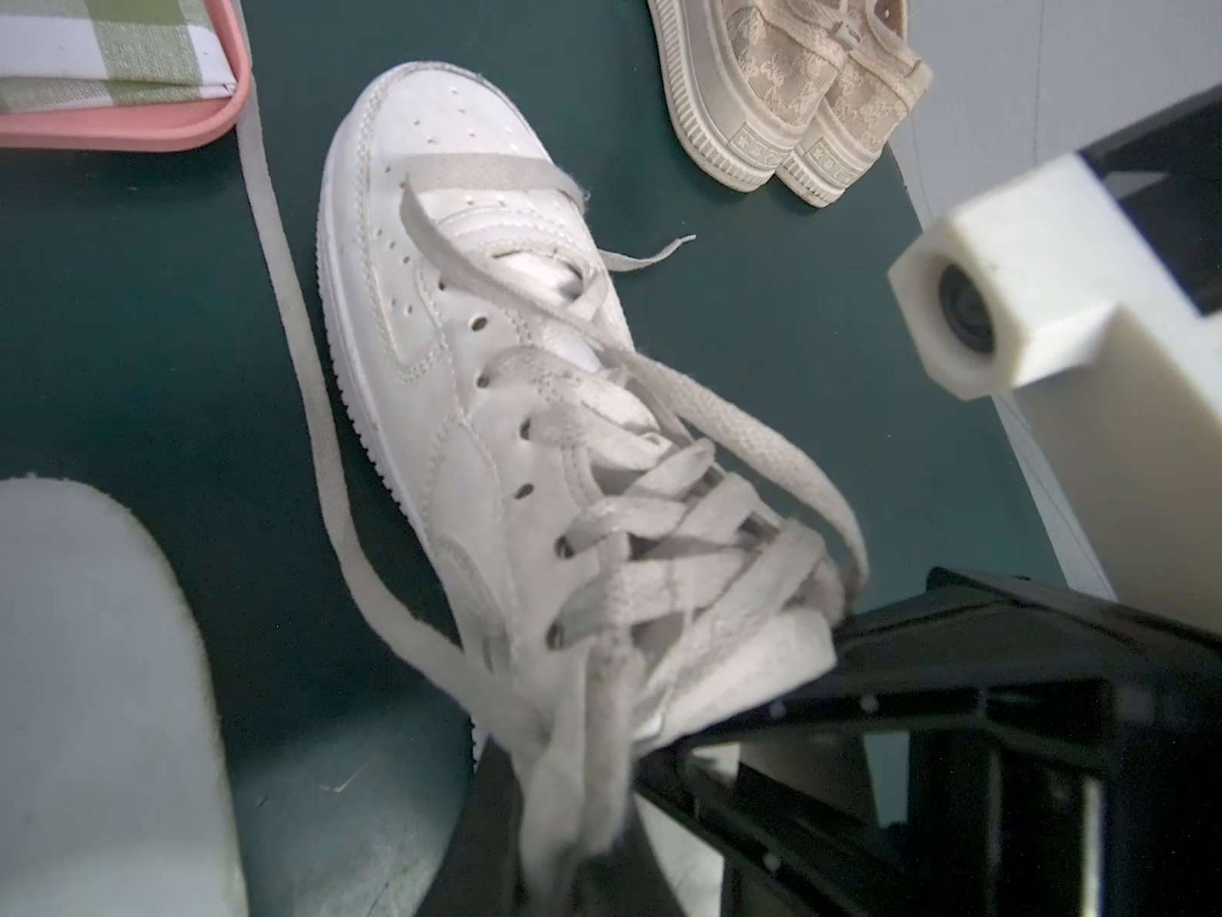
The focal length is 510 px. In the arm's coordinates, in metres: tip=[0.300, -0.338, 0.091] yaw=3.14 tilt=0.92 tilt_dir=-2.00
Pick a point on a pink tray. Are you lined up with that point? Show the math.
Pink tray: at (56, 127)
Spot straight below the gripper: (433, 705)
Offset right in the picture: about -0.119 m
Offset up in the picture: about 0.142 m
Picture right, in the arm's axes = (cos(yaw), sin(yaw)) = (cos(3.14), sin(3.14)) = (-1.000, 0.002)
Picture up, in the arm's axes = (-sin(yaw), cos(yaw)) = (-0.002, -1.000)
Move = offset right * picture right + offset up * picture up = -0.119 * (-1.000, 0.002) + 0.142 * (-0.002, -1.000) = (0.119, -0.142) m
New position = tip + move = (0.300, -0.338) + (0.119, -0.142) = (0.419, -0.480) m
Length of the move = sqrt(0.119^2 + (-0.142)^2) = 0.185 m
Lined up (within 0.02 m)? 0.185 >= 0.02, so no
